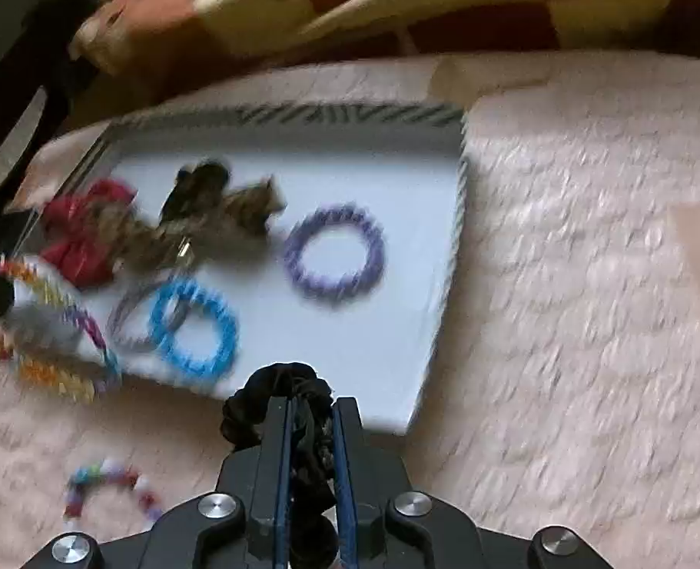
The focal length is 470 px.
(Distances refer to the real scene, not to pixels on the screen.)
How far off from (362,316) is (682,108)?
0.330 metres

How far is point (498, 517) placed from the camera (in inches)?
7.64

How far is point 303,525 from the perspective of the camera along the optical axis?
10.2 cm

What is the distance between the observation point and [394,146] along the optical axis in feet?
1.096

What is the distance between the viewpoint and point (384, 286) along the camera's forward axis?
27.4 centimetres

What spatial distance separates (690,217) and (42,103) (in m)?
0.819

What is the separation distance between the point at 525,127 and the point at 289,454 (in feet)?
1.056

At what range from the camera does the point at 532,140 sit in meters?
0.327

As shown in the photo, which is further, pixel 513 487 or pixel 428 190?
pixel 428 190

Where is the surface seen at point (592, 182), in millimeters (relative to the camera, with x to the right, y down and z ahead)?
(171, -70, 295)

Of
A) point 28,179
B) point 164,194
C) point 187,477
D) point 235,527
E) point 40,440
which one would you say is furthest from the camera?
point 28,179

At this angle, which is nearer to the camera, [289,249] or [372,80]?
[289,249]

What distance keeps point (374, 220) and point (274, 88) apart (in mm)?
169

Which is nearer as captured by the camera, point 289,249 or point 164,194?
point 289,249

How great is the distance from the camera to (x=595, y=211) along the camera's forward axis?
0.924 ft

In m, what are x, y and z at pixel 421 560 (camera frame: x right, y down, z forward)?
(0.013, 0.047, 0.071)

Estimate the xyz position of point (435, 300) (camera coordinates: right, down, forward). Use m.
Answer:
(0.048, 0.009, 0.263)

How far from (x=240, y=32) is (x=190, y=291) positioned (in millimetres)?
244

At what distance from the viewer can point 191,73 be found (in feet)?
1.323

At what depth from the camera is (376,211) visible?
30.7cm

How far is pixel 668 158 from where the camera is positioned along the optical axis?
296mm

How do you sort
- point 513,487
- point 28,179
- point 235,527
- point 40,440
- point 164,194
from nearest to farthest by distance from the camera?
point 235,527, point 513,487, point 40,440, point 164,194, point 28,179

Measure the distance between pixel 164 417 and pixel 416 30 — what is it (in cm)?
36.9
